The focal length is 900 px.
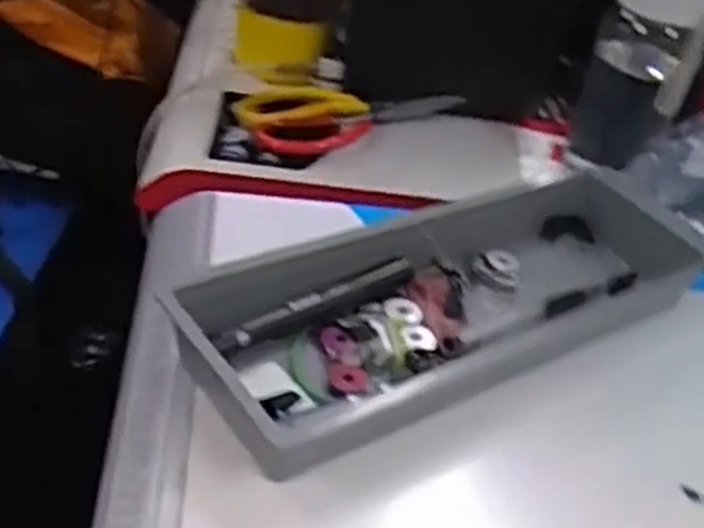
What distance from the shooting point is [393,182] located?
2.261ft

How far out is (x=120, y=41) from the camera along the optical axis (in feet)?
3.82

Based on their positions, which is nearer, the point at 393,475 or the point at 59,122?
the point at 393,475

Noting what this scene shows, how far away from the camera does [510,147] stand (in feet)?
2.47

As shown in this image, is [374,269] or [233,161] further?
[233,161]

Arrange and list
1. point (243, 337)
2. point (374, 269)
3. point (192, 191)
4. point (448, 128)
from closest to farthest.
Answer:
point (243, 337) < point (374, 269) < point (192, 191) < point (448, 128)

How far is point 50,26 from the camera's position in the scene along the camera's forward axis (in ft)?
3.57

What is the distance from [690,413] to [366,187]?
288 millimetres

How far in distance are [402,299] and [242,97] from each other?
29.4 cm

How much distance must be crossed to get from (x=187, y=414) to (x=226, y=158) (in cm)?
25.7

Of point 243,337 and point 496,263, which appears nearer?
point 243,337

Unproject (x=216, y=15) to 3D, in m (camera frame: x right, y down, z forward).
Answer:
(-0.118, -0.217, 0.810)

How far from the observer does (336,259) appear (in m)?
0.51

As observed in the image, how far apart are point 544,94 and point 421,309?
361 millimetres

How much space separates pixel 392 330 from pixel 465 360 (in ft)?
0.21

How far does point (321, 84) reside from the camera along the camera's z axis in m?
0.75

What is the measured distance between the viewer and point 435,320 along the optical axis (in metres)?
0.51

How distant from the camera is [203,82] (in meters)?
0.77

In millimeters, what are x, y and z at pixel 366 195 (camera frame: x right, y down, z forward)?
(11, -49, 652)

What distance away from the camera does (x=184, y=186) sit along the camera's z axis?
631mm

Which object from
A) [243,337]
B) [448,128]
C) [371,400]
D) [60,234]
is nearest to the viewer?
[371,400]

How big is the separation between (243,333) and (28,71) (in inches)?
43.29

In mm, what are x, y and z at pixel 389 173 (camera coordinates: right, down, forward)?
(29, -70, 694)
